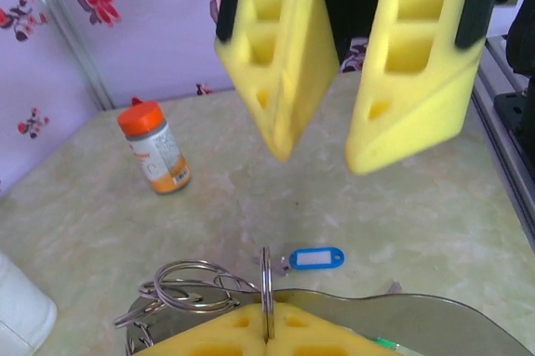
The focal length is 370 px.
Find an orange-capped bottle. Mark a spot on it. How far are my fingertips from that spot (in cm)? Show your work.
Where the fingertips would meet: at (266, 300), depth ≈ 9.5 cm
Orange-capped bottle: at (143, 124), depth ≈ 41.7 cm
Forward = object depth - fingertip depth = 41.7 - 9.5 = 32.2 cm
Right of the fingertips ≈ -13.7 cm
Down from the fingertips ≈ -10.1 cm
Total distance = √(forward² + right² + down²) = √(32.2² + (-13.7)² + (-10.1)²) = 36.4 cm
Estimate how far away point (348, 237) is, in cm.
33.8
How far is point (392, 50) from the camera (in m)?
0.09
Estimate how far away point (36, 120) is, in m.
0.69
